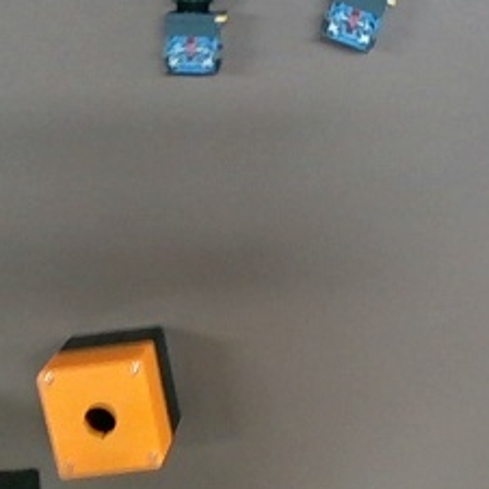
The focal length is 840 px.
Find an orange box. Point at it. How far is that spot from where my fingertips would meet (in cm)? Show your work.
Where the fingertips would meet: pixel (289, 481), depth: about 16.4 cm
Orange box: pixel (111, 412), depth: about 57.1 cm
Forward = object depth - fingertip depth = 57.1 - 16.4 = 40.7 cm
Right of the fingertips: about -14.9 cm
Down from the fingertips: about 10.2 cm
Distance = sqrt(forward^2 + right^2 + down^2) = sqrt(40.7^2 + (-14.9)^2 + 10.2^2) = 44.5 cm
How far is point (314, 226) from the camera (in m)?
0.596
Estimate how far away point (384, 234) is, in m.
0.596
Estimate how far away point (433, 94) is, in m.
0.575
